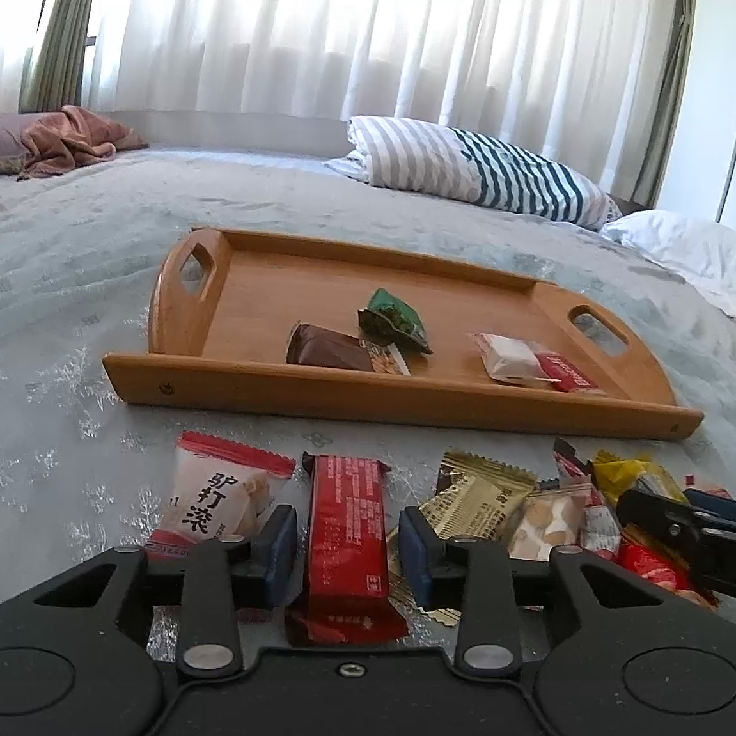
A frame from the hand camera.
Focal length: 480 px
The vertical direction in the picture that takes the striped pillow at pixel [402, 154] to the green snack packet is down.
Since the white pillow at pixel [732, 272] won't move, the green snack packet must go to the right in the image to meet it.
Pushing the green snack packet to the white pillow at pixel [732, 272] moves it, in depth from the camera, farther
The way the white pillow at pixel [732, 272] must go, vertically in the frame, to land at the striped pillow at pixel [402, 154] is up.
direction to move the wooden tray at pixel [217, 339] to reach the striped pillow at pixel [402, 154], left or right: right
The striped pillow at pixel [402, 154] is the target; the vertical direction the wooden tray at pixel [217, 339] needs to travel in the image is up.
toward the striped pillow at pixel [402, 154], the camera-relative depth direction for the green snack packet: farther
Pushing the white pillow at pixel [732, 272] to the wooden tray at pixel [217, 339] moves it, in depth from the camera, closer
